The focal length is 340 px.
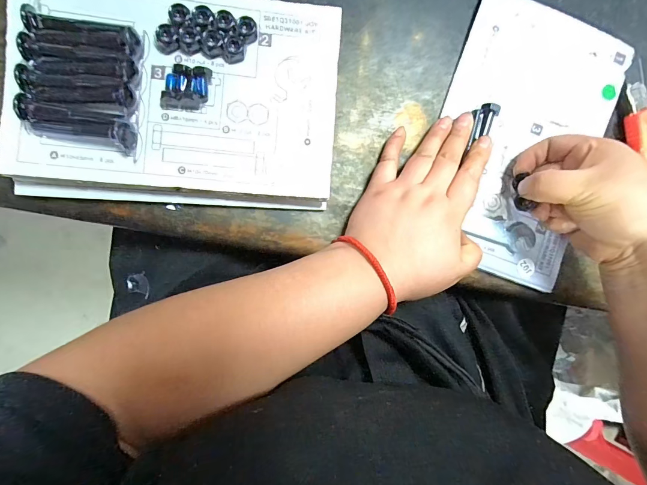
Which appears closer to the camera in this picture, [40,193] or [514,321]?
[40,193]

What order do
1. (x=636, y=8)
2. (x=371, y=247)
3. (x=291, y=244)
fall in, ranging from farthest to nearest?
(x=636, y=8) → (x=291, y=244) → (x=371, y=247)

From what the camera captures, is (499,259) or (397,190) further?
(499,259)

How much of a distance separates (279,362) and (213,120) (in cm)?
18.5

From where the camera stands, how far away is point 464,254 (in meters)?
0.265

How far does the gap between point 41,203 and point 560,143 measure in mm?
419

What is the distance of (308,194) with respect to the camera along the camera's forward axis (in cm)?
26.6

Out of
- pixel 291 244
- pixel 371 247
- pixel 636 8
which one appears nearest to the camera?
pixel 371 247

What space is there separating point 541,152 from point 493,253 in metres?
0.094

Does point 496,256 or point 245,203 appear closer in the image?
point 245,203

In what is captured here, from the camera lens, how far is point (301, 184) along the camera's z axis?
0.870 feet

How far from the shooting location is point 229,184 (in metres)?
0.260

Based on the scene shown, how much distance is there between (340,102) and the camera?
29.1 cm

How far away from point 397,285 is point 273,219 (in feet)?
0.385

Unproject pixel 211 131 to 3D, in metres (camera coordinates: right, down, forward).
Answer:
(-0.086, -0.086, 0.258)

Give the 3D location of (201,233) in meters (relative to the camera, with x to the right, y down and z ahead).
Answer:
(-0.103, -0.008, 0.283)

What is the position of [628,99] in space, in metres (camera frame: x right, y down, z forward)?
(0.278, -0.130, 0.305)

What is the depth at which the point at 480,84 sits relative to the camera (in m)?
0.297

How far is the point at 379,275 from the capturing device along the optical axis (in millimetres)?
237

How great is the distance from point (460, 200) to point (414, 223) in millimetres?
43

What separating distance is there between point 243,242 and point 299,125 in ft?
0.349

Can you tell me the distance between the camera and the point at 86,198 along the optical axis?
26.2 cm

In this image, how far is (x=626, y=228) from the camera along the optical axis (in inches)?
9.05
